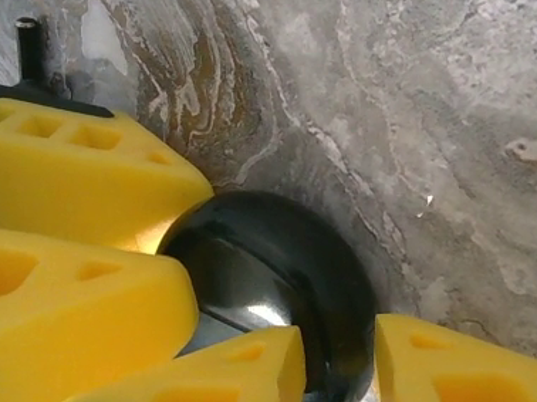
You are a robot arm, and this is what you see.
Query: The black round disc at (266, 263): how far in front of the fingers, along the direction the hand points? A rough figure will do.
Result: About 1 centimeter, forward only.
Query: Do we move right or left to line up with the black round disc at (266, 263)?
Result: Easy: left.
